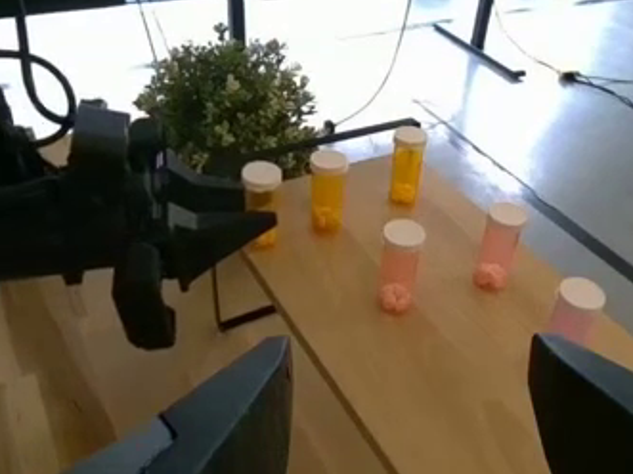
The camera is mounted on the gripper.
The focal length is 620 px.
Operator: The white cap @ (262, 174) is where the light pink bottle @ (582, 297) has to end up. Which way does it move, left or right?
Robot: Left.
Operator: Answer up or down. In the frame, which way is the light pink bottle @ (582, 297) from the white cap @ (262, 174)?
Robot: Down.
Operator: So if the arm pushes the gripper 18 cm forward, do the fingertips end up past the white cap @ (262, 174) or not?
Robot: No.
